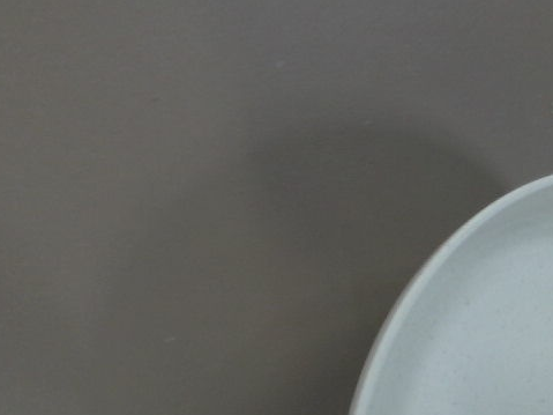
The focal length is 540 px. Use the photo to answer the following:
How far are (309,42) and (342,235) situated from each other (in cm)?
7.6

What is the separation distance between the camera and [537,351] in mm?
178

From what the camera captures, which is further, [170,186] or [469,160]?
[469,160]

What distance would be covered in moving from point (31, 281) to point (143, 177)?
50 mm

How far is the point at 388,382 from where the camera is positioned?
0.531 ft

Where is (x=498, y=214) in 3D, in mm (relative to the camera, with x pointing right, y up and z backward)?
(72, -2, -172)

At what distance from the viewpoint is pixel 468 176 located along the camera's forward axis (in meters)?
0.229

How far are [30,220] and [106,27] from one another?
7.0cm

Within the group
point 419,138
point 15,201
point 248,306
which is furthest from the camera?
point 419,138

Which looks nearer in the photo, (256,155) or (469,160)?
(256,155)

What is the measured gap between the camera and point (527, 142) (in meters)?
0.238

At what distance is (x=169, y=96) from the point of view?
0.193 meters

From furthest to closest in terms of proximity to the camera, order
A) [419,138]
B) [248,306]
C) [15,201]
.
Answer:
[419,138] > [248,306] > [15,201]

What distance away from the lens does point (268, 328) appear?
203 millimetres

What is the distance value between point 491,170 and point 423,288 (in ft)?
0.301

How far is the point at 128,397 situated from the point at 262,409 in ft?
0.163

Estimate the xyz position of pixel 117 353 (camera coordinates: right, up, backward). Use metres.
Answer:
(-0.055, -0.051, -0.188)

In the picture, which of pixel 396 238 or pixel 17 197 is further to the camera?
pixel 396 238

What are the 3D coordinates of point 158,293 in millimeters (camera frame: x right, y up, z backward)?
(-42, -30, -192)

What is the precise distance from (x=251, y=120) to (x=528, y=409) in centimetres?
14.0

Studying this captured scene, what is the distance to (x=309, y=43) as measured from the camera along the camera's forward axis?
208 mm

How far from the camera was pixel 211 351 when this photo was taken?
19.7 centimetres

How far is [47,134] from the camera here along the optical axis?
0.596 feet
